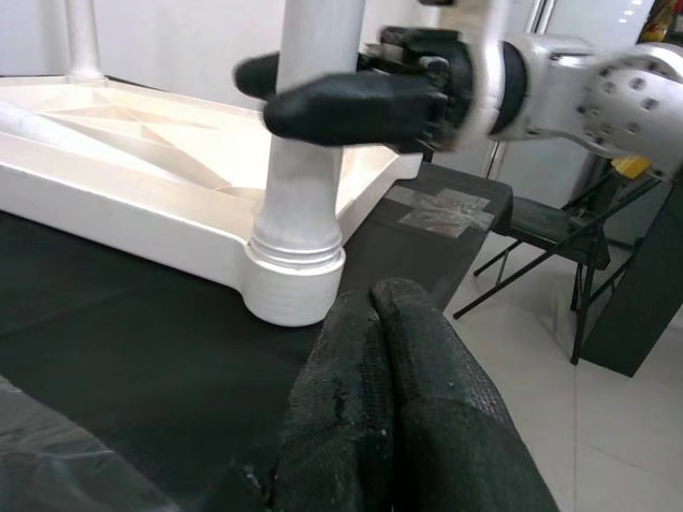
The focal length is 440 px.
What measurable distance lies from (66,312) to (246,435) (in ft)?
0.409

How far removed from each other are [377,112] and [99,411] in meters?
0.168

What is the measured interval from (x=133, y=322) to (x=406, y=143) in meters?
0.168

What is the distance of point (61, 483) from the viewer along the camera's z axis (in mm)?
151

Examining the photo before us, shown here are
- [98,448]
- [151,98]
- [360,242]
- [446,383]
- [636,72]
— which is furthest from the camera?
[151,98]

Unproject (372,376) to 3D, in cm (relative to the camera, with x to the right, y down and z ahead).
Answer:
(0.5, 1.8, 6.6)

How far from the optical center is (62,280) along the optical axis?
0.254m

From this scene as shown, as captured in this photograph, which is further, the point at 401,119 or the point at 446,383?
the point at 401,119

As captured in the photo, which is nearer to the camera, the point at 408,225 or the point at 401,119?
the point at 401,119

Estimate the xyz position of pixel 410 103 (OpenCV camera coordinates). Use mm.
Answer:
(29, -65, 186)

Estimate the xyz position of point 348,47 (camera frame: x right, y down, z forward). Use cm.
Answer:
(0.3, -9.5, 19.8)

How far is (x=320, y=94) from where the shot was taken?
0.168 m

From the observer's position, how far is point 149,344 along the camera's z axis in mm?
220

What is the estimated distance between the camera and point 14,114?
362 mm

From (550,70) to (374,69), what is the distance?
98mm

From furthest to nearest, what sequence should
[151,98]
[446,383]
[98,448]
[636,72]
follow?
[151,98] → [636,72] → [98,448] → [446,383]

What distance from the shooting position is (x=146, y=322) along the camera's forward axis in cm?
23.5

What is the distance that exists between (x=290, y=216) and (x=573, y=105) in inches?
6.63

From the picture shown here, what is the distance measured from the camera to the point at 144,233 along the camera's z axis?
0.888 feet

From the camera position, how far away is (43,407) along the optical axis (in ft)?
0.582

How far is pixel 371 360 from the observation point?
0.069 metres

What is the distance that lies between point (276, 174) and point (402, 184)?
1.138 feet

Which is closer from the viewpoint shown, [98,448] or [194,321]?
[98,448]
